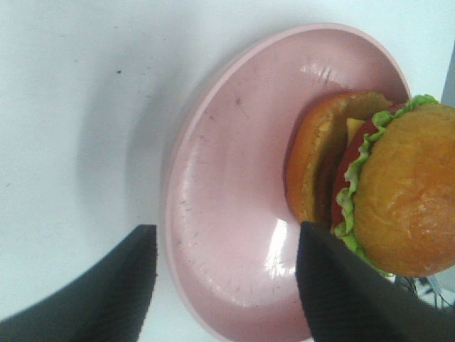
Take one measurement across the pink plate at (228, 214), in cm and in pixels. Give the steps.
Real size ≈ 17.5 cm
Edges: (207, 324), (331, 24)
Apparent size = √((331 - 207)² + (324 - 24)²) = 325 px
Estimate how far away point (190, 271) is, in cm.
20.7
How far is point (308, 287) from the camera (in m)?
0.11
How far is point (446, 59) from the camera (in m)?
0.33
